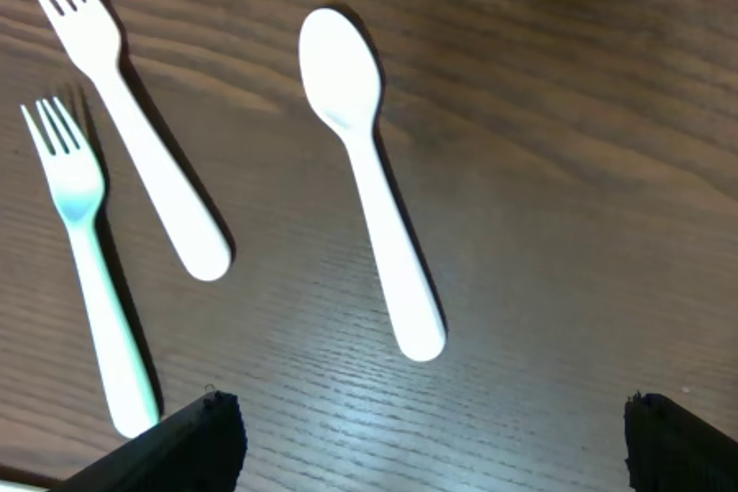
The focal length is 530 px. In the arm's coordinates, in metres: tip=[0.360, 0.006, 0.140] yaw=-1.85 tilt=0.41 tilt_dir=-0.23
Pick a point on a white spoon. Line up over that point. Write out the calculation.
White spoon: at (368, 184)
Spot straight below the gripper: (433, 294)
Error right in the image: about -0.030 m
Error up in the image: about 0.050 m
Image right, in the arm's axes = (cos(yaw), sin(yaw)) = (cos(-1.85), sin(-1.85)) = (-0.276, -0.961)
Image up, in the arm's axes = (-sin(yaw), cos(yaw)) = (0.961, -0.276)
Move = error right * image right + error up * image up = -0.030 * (-0.276, -0.961) + 0.050 * (0.961, -0.276) = (0.056, 0.015) m
Target = tip + move = (0.360, 0.006) + (0.056, 0.015) = (0.416, 0.021) m
Distance to move = sqrt(0.056^2 + 0.015^2) = 0.058 m
Already lined up (within 0.02 m)? 0.058 >= 0.02, so no
